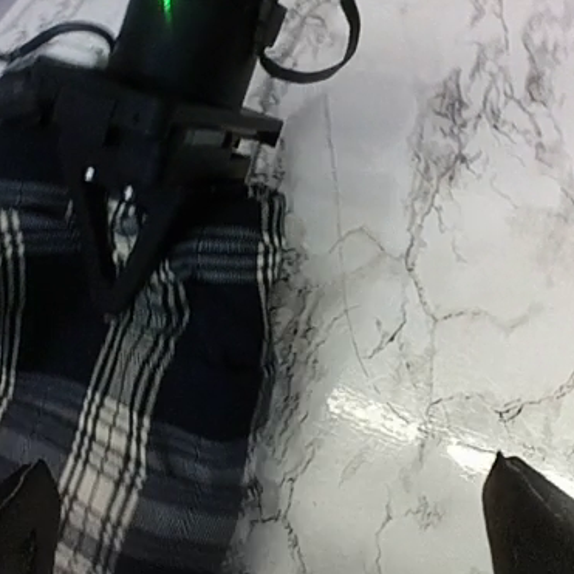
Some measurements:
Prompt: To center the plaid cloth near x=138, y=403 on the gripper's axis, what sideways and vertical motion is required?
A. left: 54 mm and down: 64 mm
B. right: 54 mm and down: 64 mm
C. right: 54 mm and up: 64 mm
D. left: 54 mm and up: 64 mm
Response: A. left: 54 mm and down: 64 mm

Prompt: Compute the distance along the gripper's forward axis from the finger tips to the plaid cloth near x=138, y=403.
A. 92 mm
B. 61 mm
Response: A. 92 mm

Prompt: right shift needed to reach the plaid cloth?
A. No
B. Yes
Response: A. No

